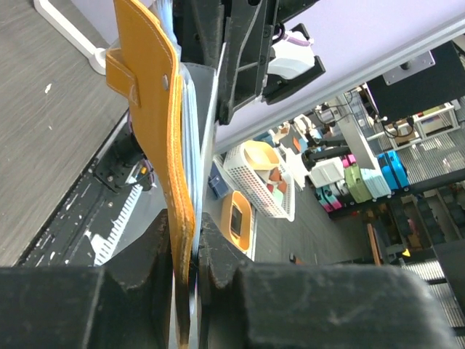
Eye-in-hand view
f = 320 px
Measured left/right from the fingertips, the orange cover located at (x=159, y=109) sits 9 mm left.
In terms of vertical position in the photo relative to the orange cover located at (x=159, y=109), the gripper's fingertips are further down.
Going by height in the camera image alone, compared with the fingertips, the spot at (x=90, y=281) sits lower.
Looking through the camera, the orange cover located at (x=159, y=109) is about 129 mm away.
